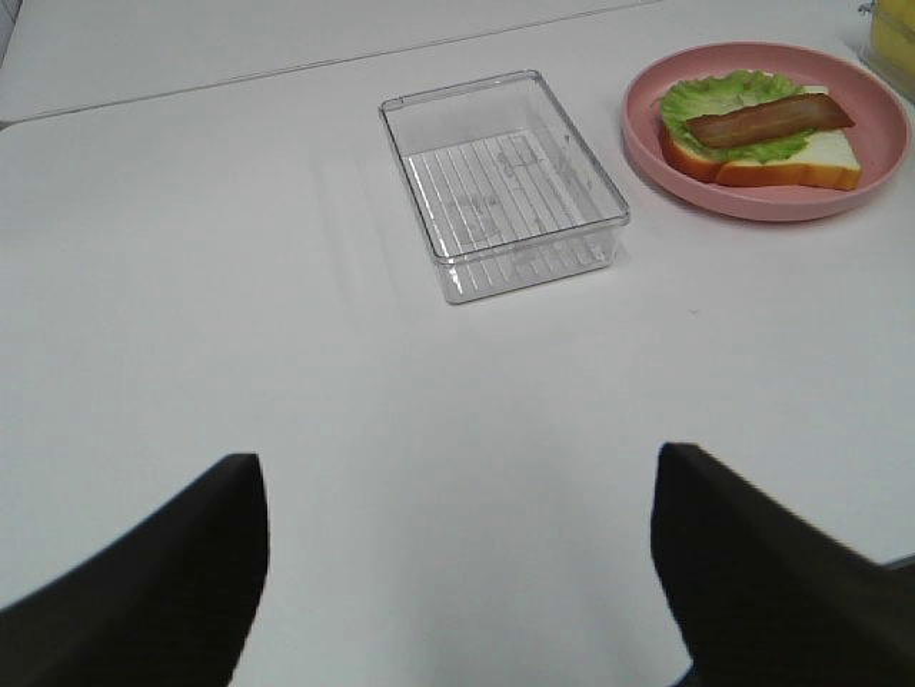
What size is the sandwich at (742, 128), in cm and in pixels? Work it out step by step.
True size: about 13.3 cm
Edge pixels: (661, 126), (844, 131)
Size in the image = sqrt((844 - 661)^2 + (131 - 126)^2) = 183 px
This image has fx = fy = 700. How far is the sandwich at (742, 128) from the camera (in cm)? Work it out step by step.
Depth = focal length * true size / size in the image = 700 * 13.3 / 183 = 50.9 cm
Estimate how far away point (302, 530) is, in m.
0.379
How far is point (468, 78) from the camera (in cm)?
66.1
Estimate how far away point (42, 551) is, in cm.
38.0
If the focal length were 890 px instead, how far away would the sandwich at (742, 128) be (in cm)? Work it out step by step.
Depth = focal length * true size / size in the image = 890 * 13.3 / 183 = 64.7 cm
